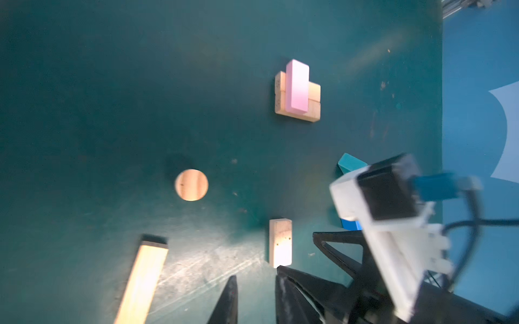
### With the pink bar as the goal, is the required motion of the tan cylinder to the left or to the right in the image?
right

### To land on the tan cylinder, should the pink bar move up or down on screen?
down

